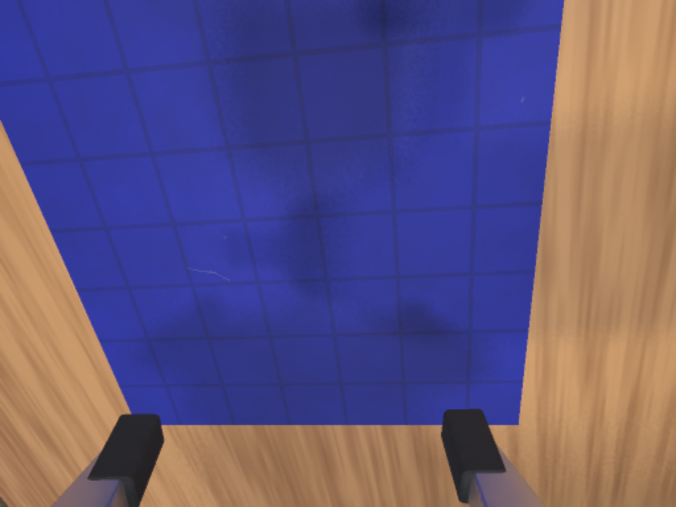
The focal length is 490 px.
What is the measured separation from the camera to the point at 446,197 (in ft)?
0.64

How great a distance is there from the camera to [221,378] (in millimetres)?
257

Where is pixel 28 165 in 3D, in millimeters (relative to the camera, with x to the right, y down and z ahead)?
(-130, -37, 205)

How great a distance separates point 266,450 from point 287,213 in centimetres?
15.7

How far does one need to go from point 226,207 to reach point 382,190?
0.07 metres

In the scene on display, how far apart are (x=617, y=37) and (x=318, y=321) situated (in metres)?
0.16

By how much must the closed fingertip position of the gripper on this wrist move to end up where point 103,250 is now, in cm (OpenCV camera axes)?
(-9.8, -4.5, 10.0)

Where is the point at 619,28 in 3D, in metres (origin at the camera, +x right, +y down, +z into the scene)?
(0.093, -0.074, 0.161)

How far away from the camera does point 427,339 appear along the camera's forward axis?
0.760 feet

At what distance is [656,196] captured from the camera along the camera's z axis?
0.19 m

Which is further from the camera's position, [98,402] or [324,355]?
[98,402]

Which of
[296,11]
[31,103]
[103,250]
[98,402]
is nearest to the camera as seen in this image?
[296,11]

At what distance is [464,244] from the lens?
0.672 ft

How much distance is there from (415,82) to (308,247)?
8.1 cm

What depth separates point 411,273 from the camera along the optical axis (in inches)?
8.43

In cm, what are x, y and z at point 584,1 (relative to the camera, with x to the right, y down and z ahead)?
(8.0, -8.2, 15.9)

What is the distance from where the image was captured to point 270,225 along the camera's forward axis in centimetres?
20.8

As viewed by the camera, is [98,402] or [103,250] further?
[98,402]

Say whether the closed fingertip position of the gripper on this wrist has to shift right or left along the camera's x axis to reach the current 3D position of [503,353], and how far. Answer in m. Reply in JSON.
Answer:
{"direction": "right", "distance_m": 0.087}

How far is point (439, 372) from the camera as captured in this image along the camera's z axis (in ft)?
0.79

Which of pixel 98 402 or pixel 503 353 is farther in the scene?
pixel 98 402

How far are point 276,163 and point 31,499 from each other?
1.017ft

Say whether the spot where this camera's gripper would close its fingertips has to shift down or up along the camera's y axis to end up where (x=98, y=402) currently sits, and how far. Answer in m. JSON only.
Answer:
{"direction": "down", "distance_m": 0.041}

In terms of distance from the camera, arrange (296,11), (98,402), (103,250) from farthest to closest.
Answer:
(98,402), (103,250), (296,11)

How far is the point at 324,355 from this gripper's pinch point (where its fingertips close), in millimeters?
120

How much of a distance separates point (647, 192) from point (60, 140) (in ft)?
0.76

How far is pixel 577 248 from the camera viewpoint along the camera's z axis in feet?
0.67
